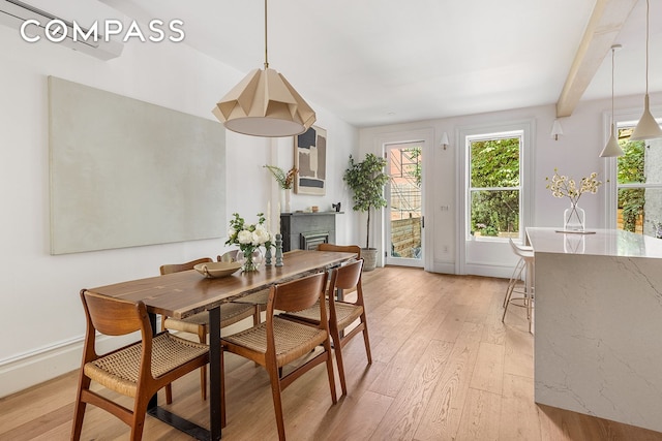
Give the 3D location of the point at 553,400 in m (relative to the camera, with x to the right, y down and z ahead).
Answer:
(1.30, 1.05, 1.93)

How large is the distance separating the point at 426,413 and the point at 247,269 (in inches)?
54.0

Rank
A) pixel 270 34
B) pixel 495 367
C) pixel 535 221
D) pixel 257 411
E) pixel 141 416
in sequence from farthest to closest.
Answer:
pixel 535 221
pixel 270 34
pixel 495 367
pixel 257 411
pixel 141 416

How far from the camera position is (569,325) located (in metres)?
1.91

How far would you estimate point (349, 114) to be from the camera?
5.52 m

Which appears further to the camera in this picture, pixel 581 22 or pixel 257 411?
pixel 581 22

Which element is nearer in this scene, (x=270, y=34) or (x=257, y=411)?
(x=257, y=411)

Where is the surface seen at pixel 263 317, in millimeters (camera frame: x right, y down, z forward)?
(-672, 965, 3279)

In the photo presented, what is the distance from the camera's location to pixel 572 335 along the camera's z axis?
1.90 metres

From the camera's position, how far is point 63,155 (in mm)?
2254

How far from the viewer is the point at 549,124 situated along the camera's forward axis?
4.96 metres

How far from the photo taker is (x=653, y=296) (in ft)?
5.68

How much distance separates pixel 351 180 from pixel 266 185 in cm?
216

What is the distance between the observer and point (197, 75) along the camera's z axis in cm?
323

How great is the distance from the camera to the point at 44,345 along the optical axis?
7.29ft

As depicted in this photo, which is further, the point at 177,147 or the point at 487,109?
the point at 487,109

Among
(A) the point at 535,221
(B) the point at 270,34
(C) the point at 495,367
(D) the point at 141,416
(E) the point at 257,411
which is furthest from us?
(A) the point at 535,221

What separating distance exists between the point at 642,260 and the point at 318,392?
6.44 ft

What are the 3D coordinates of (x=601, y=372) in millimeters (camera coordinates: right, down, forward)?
(1508, 847, 1842)

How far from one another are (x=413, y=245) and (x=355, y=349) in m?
3.86

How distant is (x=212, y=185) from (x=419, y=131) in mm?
3988

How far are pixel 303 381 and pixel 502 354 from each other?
1.58 metres

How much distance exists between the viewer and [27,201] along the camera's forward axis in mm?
2129
